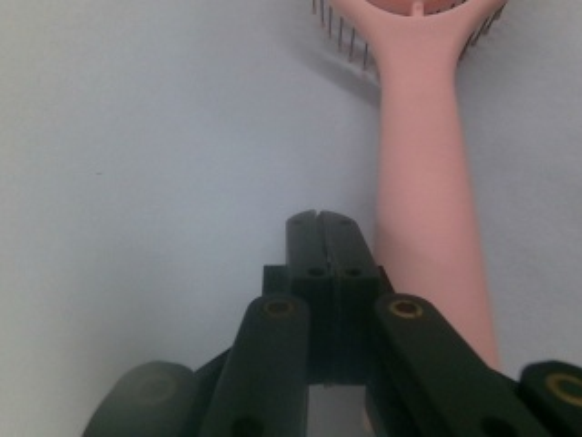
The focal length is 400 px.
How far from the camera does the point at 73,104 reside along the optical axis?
0.502ft

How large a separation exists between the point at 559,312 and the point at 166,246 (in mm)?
122

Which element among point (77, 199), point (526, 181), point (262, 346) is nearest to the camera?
point (262, 346)

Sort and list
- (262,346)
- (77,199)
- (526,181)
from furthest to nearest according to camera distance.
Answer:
(77,199), (526,181), (262,346)

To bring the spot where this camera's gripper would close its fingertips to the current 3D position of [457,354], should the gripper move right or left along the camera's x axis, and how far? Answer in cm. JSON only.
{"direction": "right", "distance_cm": 1.8}

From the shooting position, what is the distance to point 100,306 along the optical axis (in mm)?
133

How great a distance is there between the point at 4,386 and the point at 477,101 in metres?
0.19

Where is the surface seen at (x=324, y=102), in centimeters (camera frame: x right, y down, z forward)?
(1.2, -4.0, 13.7)

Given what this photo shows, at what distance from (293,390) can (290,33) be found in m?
0.13

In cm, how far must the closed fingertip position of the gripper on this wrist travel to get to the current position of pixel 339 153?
3.7

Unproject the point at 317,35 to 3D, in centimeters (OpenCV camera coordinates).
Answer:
(1.0, -6.7, 14.4)

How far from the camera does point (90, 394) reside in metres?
0.13

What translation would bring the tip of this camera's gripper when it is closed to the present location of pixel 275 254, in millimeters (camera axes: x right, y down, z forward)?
(-12, 3, 16)

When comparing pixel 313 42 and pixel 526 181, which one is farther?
pixel 313 42

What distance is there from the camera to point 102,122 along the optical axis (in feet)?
0.49

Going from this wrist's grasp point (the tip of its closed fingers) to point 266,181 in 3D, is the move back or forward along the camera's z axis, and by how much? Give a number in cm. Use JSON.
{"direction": "forward", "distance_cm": 2.2}

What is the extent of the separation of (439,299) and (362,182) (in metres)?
0.06

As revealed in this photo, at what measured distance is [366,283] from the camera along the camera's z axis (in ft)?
0.25

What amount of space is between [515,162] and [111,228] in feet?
0.45

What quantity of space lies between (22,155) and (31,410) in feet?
0.31

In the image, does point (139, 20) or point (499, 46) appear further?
point (139, 20)

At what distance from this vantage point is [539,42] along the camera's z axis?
131 millimetres

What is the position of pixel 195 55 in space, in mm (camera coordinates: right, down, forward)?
(-37, -62, 150)

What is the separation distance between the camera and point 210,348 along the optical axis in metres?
0.12

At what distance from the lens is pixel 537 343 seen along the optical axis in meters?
0.11

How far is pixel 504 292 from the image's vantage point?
116mm

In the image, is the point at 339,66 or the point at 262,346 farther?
the point at 339,66
